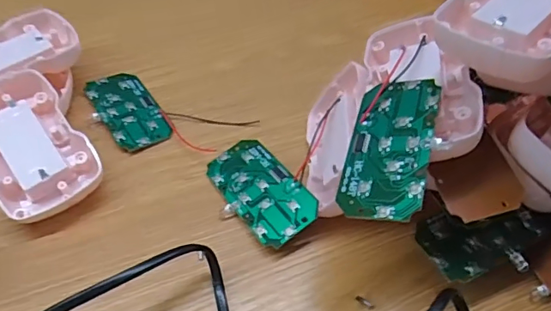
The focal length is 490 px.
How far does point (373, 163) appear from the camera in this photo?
218mm

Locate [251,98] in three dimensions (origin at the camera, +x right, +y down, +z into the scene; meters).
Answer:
(-0.016, -0.039, 0.334)

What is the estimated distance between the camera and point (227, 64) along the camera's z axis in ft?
1.180

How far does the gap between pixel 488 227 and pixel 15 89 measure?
0.279m

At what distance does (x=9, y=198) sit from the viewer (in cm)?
26.2

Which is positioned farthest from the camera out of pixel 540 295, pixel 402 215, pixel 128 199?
pixel 128 199

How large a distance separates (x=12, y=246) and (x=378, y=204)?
7.42 inches

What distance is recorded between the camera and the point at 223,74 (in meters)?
0.352

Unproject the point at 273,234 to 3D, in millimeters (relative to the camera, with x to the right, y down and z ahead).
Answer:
(-1, 42, 257)

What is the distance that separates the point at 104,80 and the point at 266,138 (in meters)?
0.125

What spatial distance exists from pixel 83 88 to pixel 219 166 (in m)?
0.118

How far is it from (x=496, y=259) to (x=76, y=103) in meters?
0.271

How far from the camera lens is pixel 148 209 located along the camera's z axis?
0.277 m

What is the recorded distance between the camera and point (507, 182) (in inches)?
9.05

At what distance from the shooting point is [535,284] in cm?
24.9

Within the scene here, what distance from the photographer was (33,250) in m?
0.255

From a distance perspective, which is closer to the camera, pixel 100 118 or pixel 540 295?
pixel 540 295

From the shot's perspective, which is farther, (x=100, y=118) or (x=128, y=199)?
(x=100, y=118)

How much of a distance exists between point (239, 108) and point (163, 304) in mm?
141

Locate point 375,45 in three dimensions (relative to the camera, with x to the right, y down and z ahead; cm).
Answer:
(5.6, -6.1, 27.6)

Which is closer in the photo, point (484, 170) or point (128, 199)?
point (484, 170)

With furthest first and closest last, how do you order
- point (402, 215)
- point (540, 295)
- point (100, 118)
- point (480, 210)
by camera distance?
point (100, 118) → point (540, 295) → point (480, 210) → point (402, 215)

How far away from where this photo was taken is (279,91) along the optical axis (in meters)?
0.336
